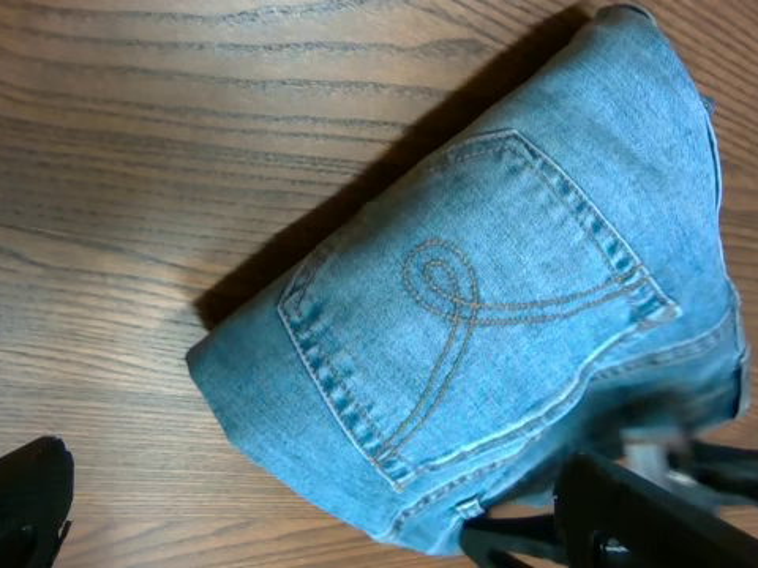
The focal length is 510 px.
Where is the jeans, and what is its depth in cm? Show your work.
Pixel: (507, 317)
Opposite edges: (316, 504), (719, 172)
Size in the image = sqrt((719 - 316)^2 + (504 - 172)^2) = 522 px
True size: about 22.2 cm
Distance = focal length * true size / size in the image = 510 * 22.2 / 522 = 21.7 cm
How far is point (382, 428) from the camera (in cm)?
20.0
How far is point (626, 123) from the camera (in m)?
0.19
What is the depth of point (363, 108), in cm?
20.7
